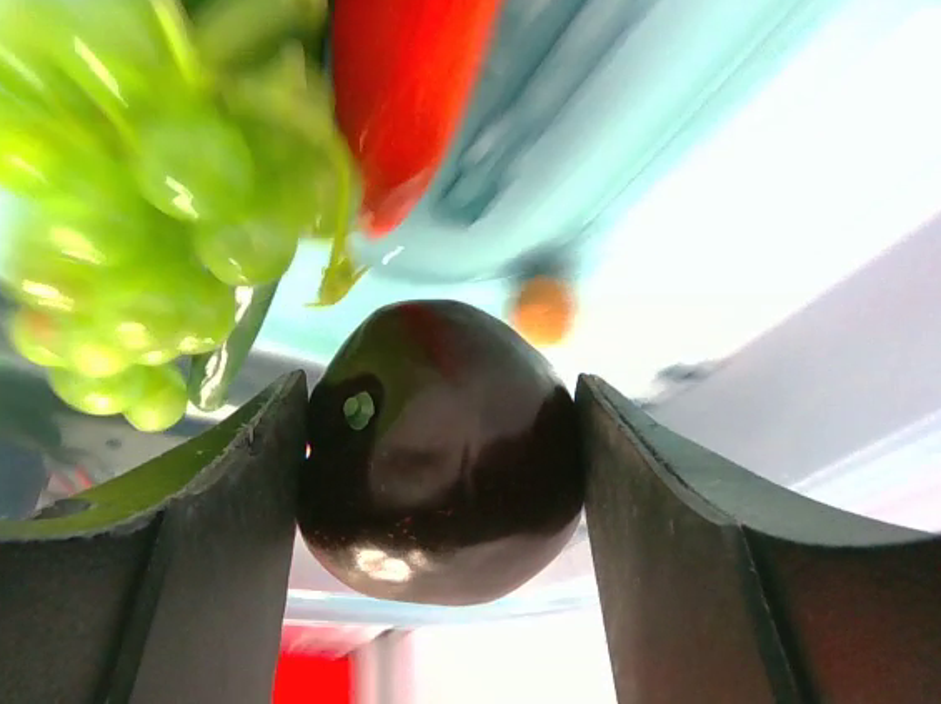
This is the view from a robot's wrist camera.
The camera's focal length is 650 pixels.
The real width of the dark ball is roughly two inches.
